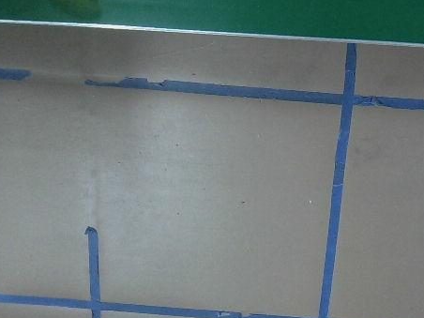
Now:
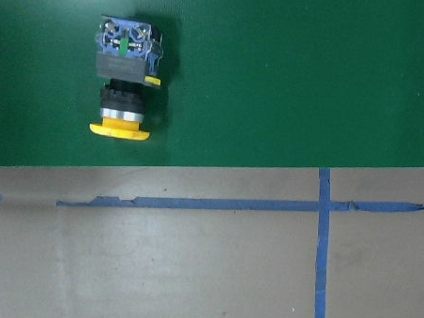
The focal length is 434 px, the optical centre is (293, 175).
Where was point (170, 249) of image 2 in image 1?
[194, 134]
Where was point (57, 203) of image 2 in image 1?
[86, 81]
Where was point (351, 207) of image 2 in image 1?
[374, 102]
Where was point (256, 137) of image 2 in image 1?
[294, 4]
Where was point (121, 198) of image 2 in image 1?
[150, 80]
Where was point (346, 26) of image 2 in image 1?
out of view
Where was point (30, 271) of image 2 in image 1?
[55, 150]
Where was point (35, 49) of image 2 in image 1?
out of view
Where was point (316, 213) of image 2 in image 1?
[339, 106]
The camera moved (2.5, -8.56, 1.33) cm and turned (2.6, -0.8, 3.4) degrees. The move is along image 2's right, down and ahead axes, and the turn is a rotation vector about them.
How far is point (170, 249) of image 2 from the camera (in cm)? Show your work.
Match in image 1: (194, 134)
Lens distortion: small
Without the rotation = (194, 134) rotated by (-2.6, 0.8, -3.4) degrees = (199, 160)
Shift in y = 160 − 249 = -89 px
Pixels from centre = 160 − 175 = -15 px
Depth = (focal length × move down − pixels from centre × move ahead) ÷ shift = (434 × (-8.56) − (-15) × 1.33) ÷ (-89) = (-3715.04 − (-19.95)) ÷ (-89) = -3695.09 ÷ (-89) = 41.5 cm
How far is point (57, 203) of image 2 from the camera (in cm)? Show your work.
Match in image 1: (86, 81)
Lens distortion: small
Without the rotation = (86, 81) rotated by (-2.6, 0.8, -3.4) degrees = (90, 114)
Shift in y = 114 − 203 = -89 px
Pixels from centre = 114 − 175 = -61 px
Depth = (focal length × move down − pixels from centre × move ahead) ÷ shift = (434 × (-8.56) − (-61) × 1.33) ÷ (-89) = (-3715.04 − (-81.13)) ÷ (-89) = -3633.91 ÷ (-89) = 40.8 cm
